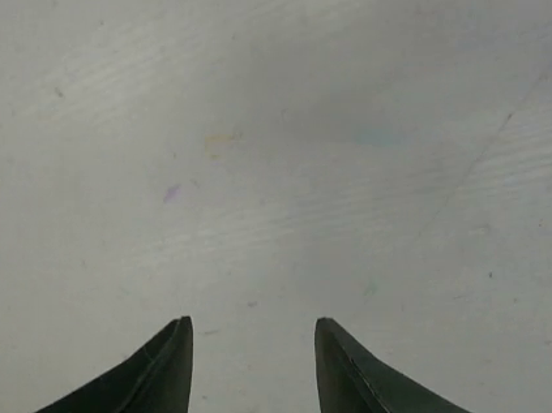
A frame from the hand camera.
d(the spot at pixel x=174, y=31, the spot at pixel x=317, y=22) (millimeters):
63
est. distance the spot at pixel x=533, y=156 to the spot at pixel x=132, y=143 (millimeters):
180
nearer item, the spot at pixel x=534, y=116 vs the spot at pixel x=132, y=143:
spot at pixel x=534, y=116
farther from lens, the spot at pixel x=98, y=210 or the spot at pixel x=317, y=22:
spot at pixel x=98, y=210
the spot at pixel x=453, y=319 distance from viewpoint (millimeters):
248
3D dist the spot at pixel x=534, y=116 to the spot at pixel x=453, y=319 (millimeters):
100
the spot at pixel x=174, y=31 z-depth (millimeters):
228
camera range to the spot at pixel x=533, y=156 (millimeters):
216
